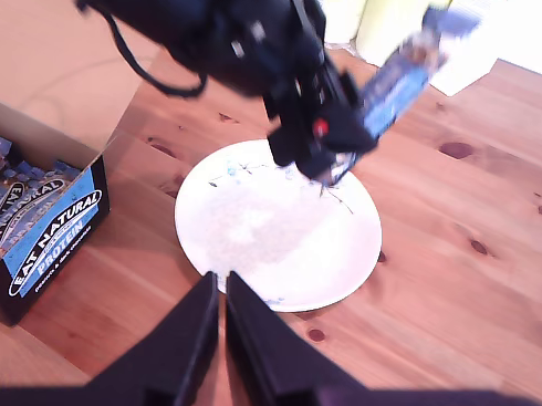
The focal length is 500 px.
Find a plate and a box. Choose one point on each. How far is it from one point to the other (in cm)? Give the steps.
Plate: pixel (302, 240), depth ~ 48.5 cm
Box: pixel (10, 45), depth ~ 47.4 cm
Difference across the image ~ 33.4 cm
Depth difference = 48.5 - 47.4 = 1.1 cm
Total distance = sqrt(difference across the image**2 + depth difference**2) = sqrt(33.4**2 + 1.1**2) = 33.4 cm
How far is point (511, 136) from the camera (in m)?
0.613
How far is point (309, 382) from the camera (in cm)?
7.9
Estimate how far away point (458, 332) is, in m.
0.446
